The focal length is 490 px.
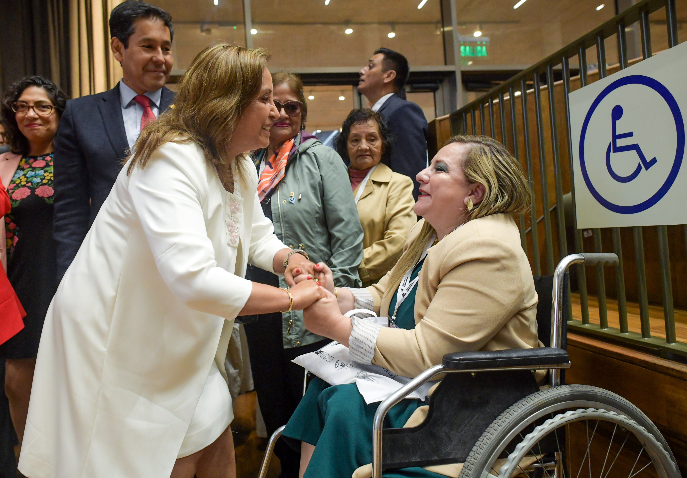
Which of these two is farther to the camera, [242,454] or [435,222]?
[242,454]

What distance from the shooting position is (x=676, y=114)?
126 centimetres

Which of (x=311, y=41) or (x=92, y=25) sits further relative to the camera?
(x=311, y=41)

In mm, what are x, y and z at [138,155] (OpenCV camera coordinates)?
(-467, -189, 1119)

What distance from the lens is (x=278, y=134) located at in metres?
2.05

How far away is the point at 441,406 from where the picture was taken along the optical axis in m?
1.08

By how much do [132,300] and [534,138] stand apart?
94.2 inches

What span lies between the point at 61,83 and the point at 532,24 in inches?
165

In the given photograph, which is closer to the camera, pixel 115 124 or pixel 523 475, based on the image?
pixel 523 475

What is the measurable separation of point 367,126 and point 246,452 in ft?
5.78

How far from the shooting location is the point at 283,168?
1.99m

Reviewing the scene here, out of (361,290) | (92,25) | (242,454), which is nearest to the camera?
(361,290)

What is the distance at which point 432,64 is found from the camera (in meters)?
4.59

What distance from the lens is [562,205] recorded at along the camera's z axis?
6.00ft

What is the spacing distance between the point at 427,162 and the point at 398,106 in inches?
14.8

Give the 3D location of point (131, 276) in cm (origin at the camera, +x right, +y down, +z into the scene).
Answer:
(-48, 9, 111)

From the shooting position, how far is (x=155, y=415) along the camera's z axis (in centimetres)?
110

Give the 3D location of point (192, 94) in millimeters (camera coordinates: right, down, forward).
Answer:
(-368, -353, 1194)

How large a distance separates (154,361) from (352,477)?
1.67 ft

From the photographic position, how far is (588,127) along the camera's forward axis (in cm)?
158

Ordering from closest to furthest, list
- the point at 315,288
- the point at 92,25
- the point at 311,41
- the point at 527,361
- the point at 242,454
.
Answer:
the point at 527,361 → the point at 315,288 → the point at 242,454 → the point at 92,25 → the point at 311,41

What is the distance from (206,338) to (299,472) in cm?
85

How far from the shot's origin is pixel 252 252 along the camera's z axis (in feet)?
5.12
